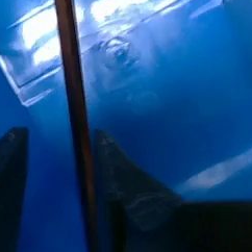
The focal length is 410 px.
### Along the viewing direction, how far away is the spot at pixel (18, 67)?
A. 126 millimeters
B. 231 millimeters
B. 231 millimeters

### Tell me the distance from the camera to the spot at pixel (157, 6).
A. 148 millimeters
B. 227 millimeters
B. 227 millimeters

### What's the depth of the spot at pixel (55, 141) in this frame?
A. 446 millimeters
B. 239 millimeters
B. 239 millimeters

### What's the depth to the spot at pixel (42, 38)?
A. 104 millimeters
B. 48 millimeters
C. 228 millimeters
C. 228 millimeters

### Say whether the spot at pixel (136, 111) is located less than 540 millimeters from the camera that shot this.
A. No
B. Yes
B. Yes

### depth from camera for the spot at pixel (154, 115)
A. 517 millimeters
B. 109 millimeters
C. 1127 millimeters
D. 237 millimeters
D. 237 millimeters

